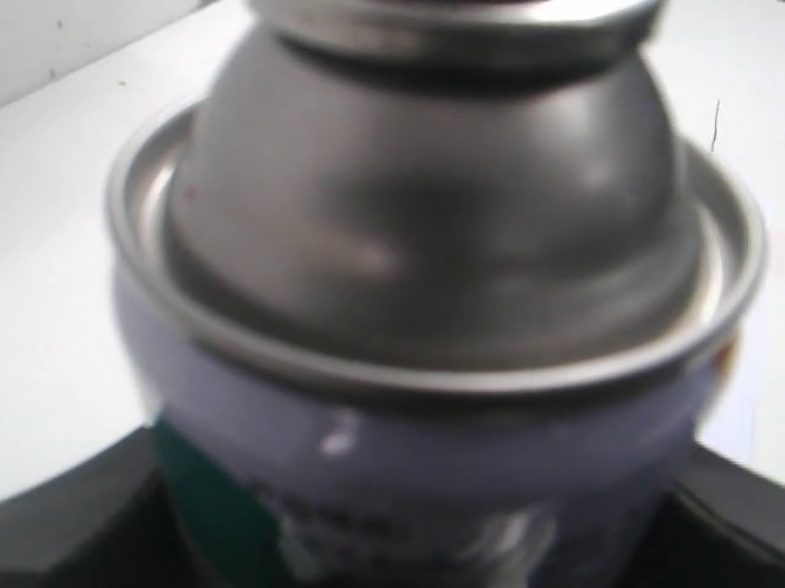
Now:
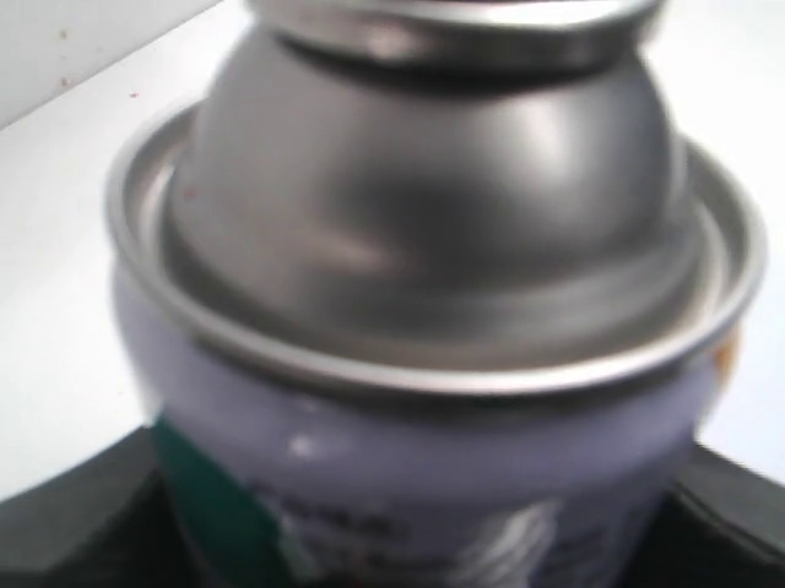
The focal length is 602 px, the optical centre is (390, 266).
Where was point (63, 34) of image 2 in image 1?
[59, 25]
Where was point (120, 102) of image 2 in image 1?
[111, 89]
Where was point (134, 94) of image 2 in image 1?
[123, 82]
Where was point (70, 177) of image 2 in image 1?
[76, 146]
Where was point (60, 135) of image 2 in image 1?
[57, 115]
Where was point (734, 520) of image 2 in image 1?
on the gripper
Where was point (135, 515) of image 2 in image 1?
on the gripper
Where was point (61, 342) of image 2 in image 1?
[104, 271]
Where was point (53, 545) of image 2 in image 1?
on the gripper
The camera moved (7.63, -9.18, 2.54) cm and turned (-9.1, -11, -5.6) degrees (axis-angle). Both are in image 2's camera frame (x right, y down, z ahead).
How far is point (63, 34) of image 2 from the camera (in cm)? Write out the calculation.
Same point in image 1: (59, 25)
Lens distortion: small
With the camera's turn undone = (59, 25) rotated by (9.1, 11, 5.6) degrees = (206, -96)
Shift in x = 206 − 63 = 143 px
Pixels from centre = 206 − 390 = -184 px
Depth = (focal length × move right − pixels from centre × move ahead) ÷ shift = (602 × 7.63 − (-184) × 2.54) ÷ 143 = (4593.26 − (-467.36)) ÷ 143 = 5060.62 ÷ 143 = 35.4 cm
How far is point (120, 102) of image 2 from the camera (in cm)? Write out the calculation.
Same point in image 1: (111, 89)
Lens distortion: small
With the camera's turn undone = (111, 89) rotated by (9.1, 11, 5.6) degrees = (251, -27)
Shift in x = 251 − 120 = 131 px
Pixels from centre = 251 − 390 = -139 px
Depth = (focal length × move right − pixels from centre × move ahead) ÷ shift = (602 × 7.63 − (-139) × 2.54) ÷ 131 = (4593.26 − (-353.06)) ÷ 131 = 4946.32 ÷ 131 = 37.8 cm
